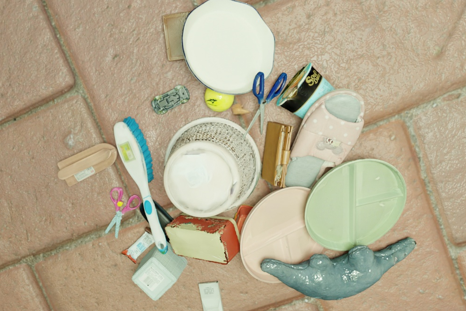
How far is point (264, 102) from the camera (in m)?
0.914
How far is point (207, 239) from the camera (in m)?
0.920
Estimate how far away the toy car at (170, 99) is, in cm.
97.8
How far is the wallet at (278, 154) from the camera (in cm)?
93.4
